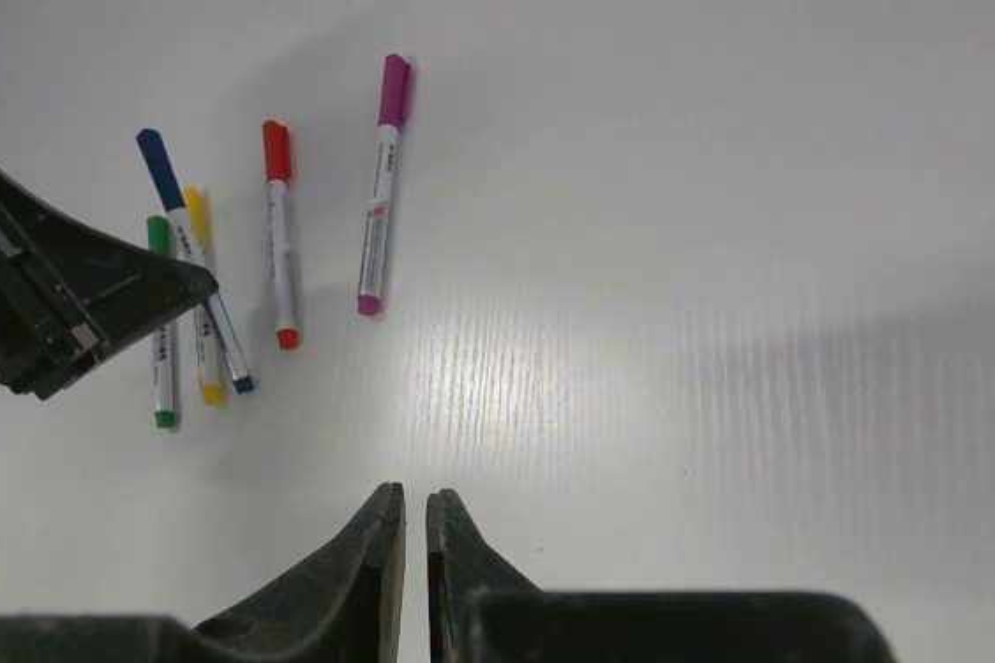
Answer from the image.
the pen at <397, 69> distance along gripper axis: 11.1 in.
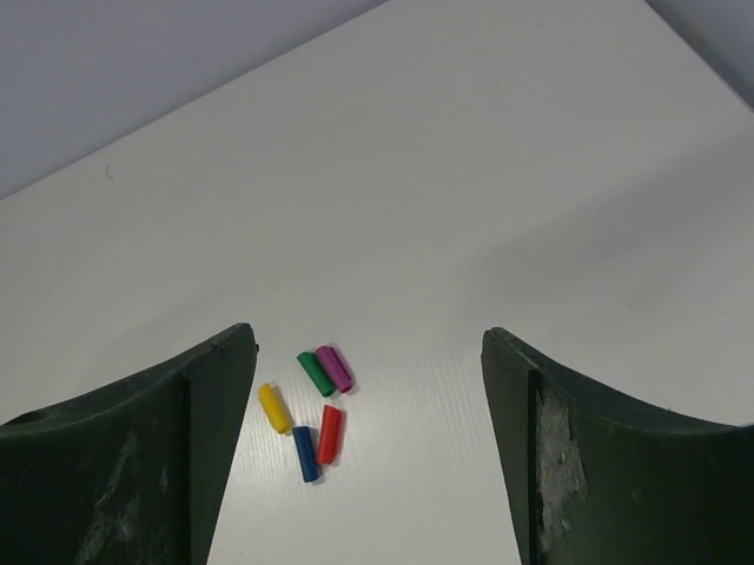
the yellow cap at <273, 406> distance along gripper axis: 2.8 in.
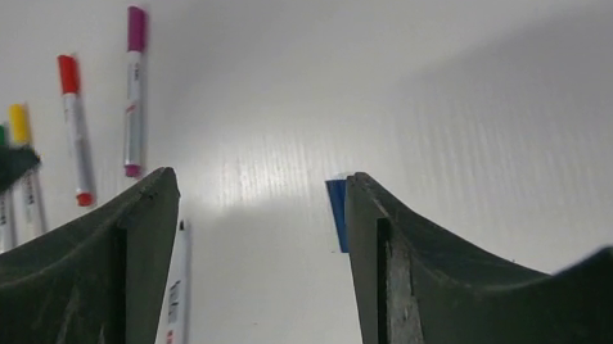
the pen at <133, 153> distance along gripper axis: 5.2 in.
